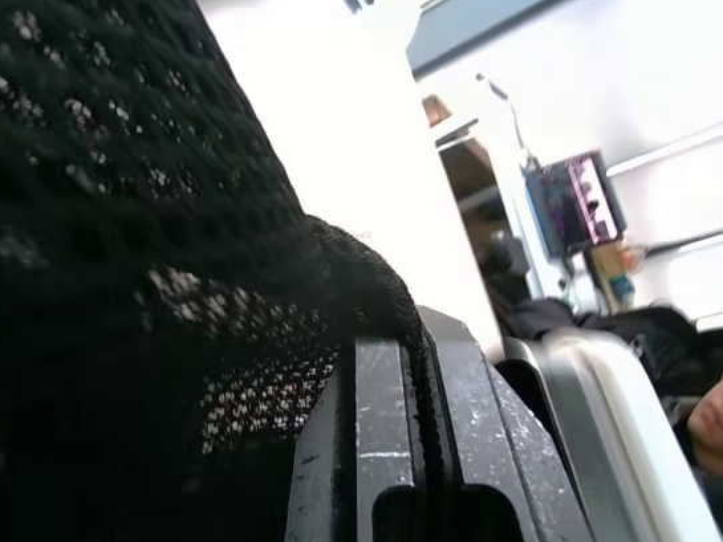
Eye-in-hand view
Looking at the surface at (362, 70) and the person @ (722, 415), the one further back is the person @ (722, 415).
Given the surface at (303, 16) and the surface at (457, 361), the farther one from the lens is the surface at (303, 16).
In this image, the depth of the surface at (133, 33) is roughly 70 mm.
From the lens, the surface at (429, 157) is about 677 mm away.
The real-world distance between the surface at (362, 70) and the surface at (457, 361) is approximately 538 mm.
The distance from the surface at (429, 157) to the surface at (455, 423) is 639 mm.
